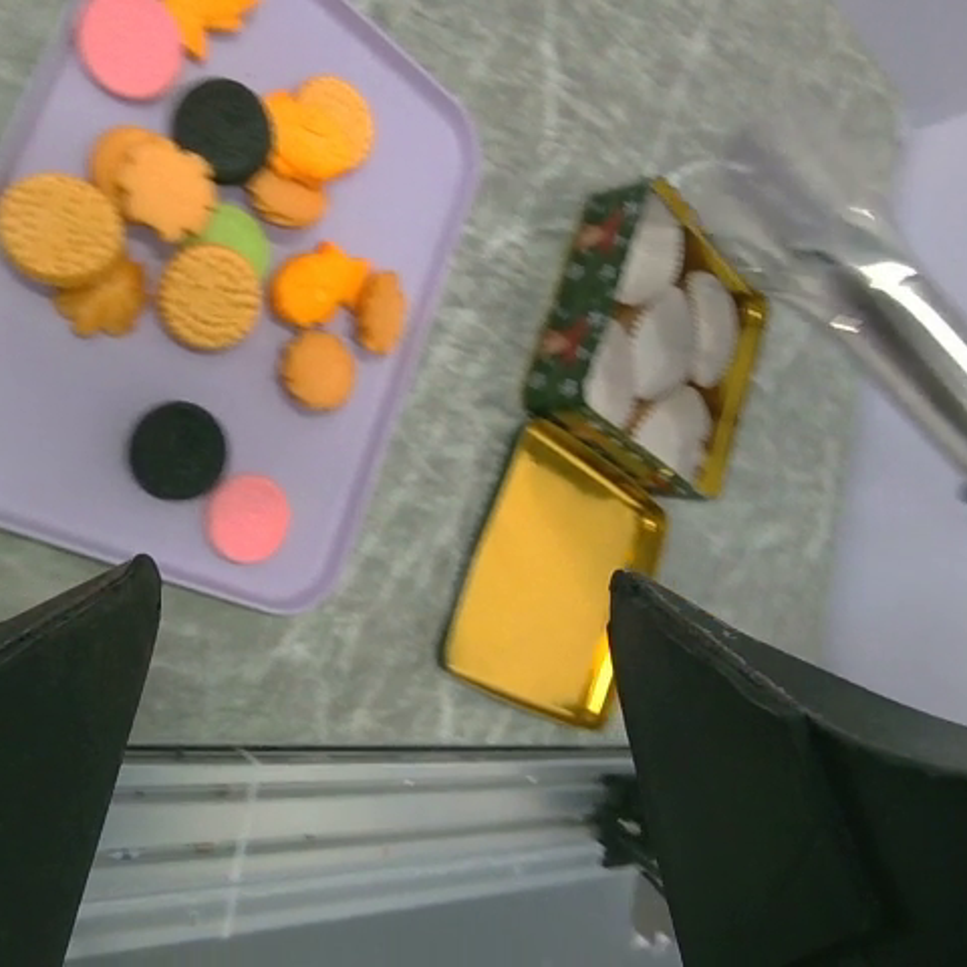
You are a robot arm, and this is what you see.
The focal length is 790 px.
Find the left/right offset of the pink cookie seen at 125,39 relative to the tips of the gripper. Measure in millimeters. 122 mm left
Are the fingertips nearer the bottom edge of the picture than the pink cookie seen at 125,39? yes
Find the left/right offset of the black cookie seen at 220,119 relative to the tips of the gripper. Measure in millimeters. 85 mm left
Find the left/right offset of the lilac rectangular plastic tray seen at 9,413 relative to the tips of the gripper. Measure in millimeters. 165 mm left
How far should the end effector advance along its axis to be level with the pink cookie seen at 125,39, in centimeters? ~28.3 cm
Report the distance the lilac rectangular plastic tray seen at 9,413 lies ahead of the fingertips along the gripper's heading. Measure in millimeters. ~149 mm
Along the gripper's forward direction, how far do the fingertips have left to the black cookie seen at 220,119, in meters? ~0.274 m
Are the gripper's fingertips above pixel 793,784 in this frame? yes
